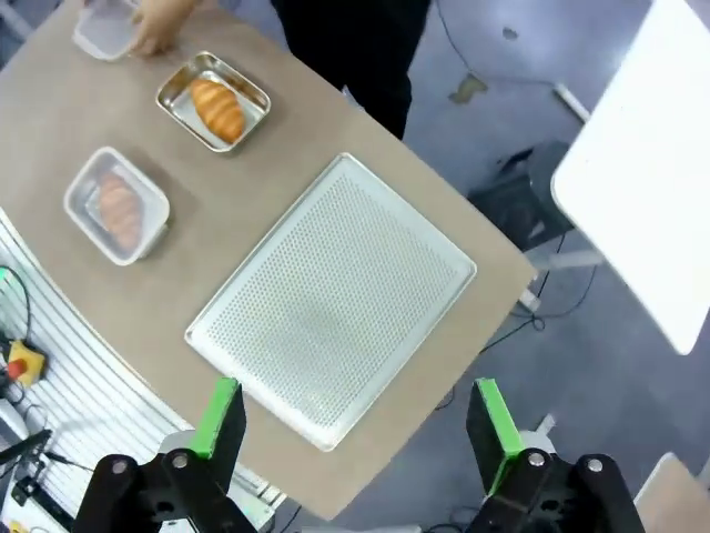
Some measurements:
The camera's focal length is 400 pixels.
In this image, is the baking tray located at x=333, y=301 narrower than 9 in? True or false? false
